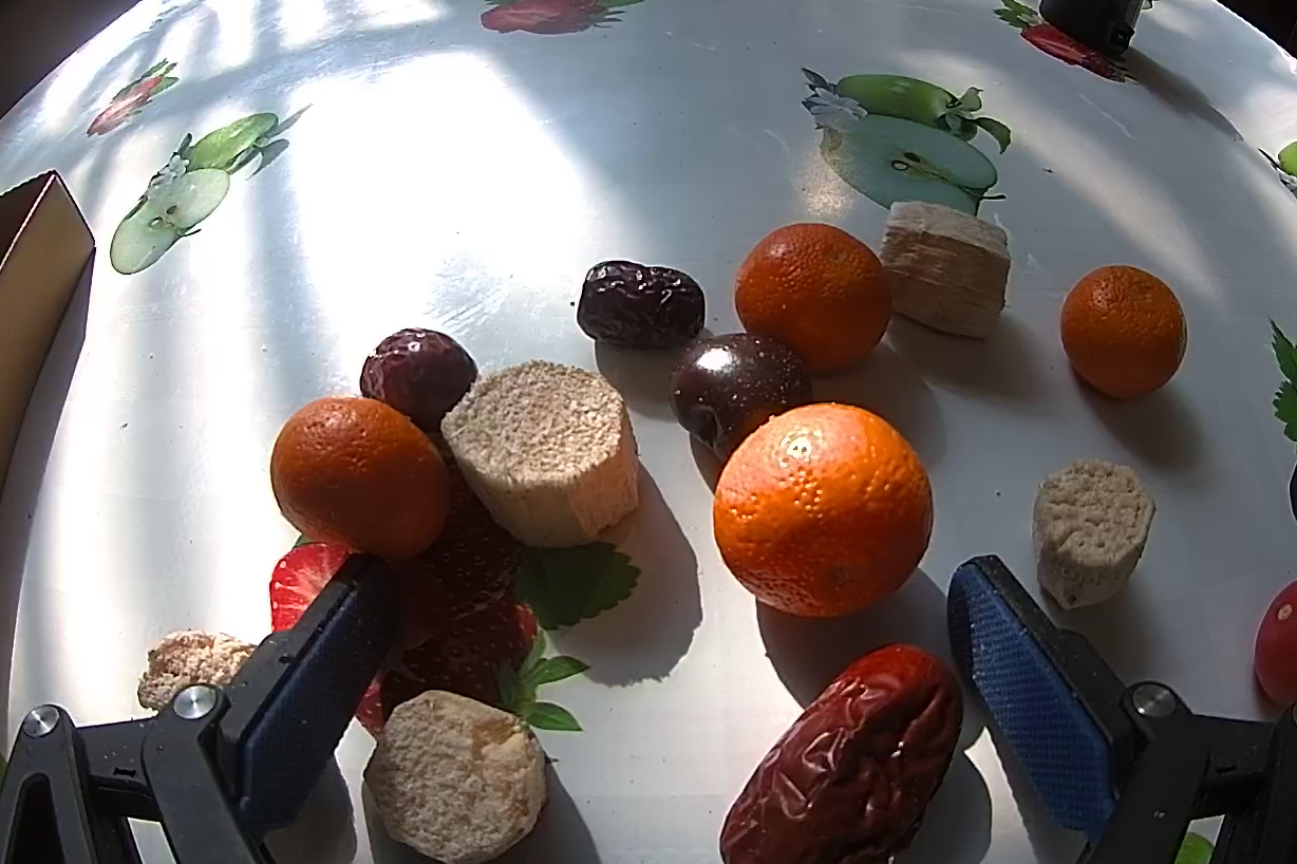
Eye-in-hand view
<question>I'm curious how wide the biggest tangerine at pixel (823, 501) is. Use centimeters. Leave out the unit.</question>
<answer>3.3</answer>
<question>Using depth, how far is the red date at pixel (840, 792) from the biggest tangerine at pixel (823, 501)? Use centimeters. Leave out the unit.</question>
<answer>4.2</answer>
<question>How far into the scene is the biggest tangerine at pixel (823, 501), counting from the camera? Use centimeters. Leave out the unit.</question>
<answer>8.9</answer>
